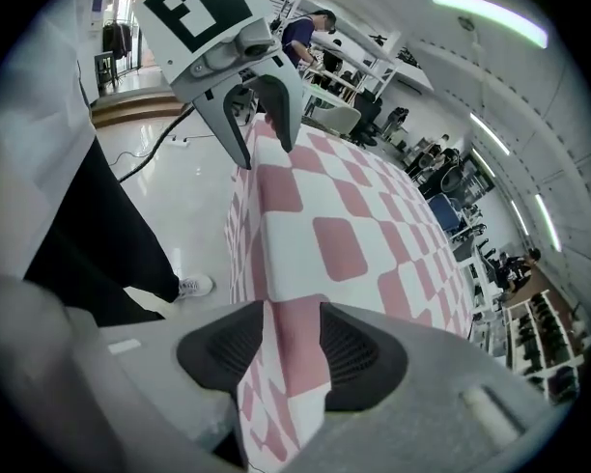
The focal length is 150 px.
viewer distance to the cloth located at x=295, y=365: 10 cm.
